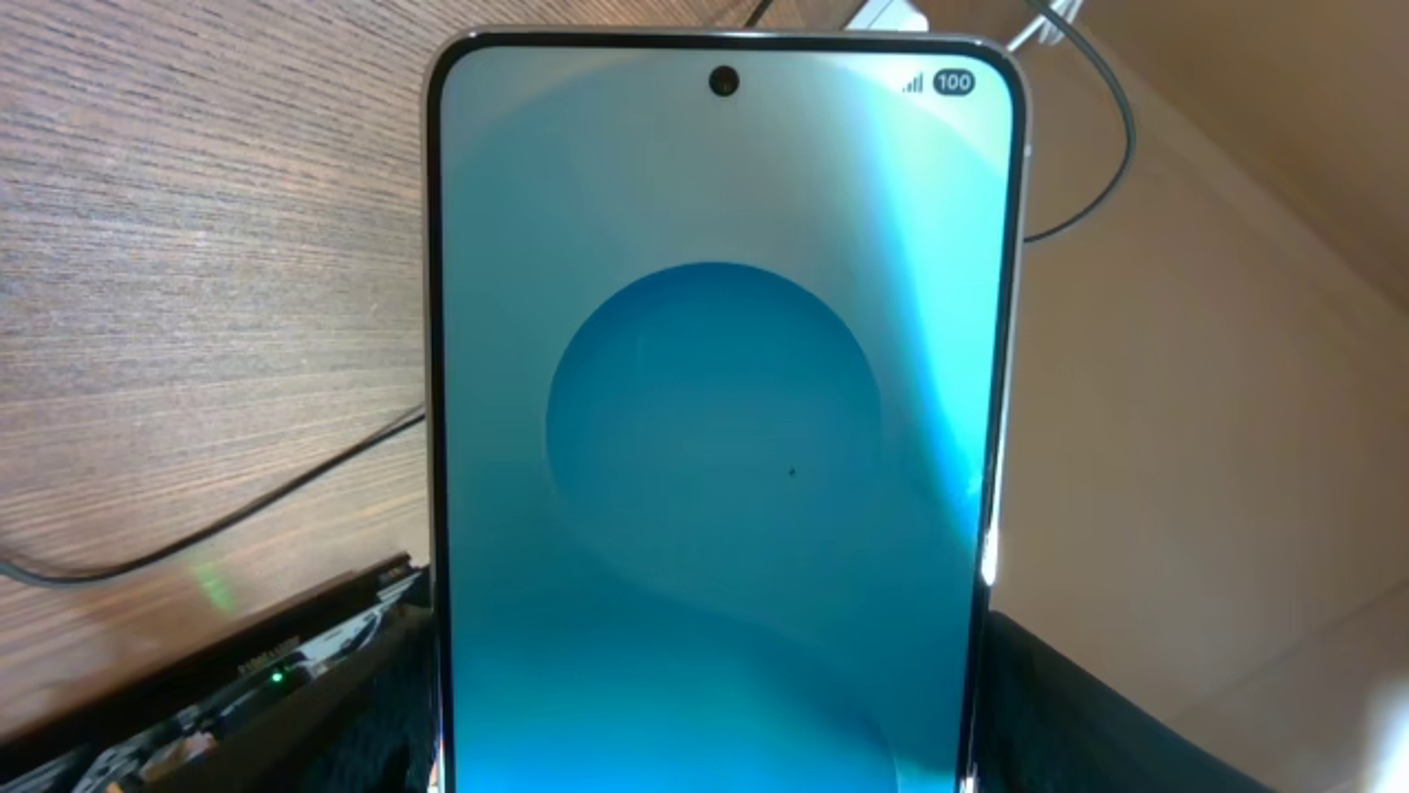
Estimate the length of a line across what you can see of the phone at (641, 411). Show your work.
Physical span ≈ 6.8 cm
Opposite edges: (430, 411), (1002, 411)
Apparent span = 1002 - 430 = 572 px
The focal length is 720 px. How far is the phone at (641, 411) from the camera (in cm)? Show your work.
Depth = focal length × physical span / apparent span = 720 × 6.8 / 572 = 8.6 cm
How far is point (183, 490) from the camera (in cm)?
27.8
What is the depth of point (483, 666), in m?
0.088
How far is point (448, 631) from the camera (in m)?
0.088
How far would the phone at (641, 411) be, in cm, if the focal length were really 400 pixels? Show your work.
Depth = focal length × physical span / apparent span = 400 × 6.8 / 572 = 4.8 cm
